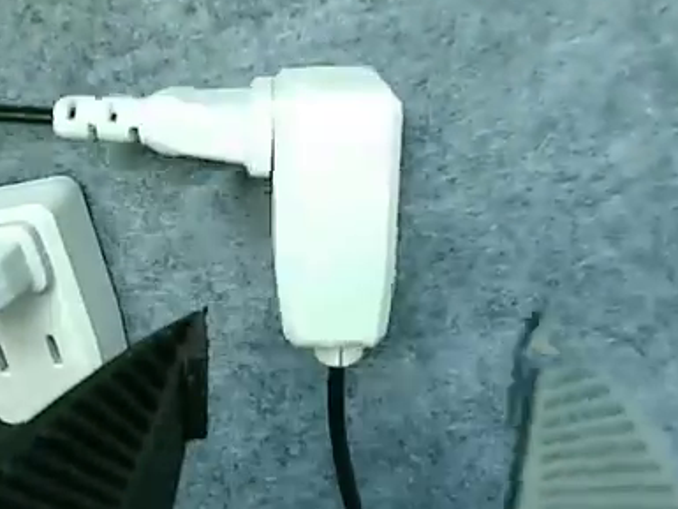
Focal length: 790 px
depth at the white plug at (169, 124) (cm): 13.5
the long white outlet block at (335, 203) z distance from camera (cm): 13.6
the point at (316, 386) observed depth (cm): 18.3
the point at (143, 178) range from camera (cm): 16.3
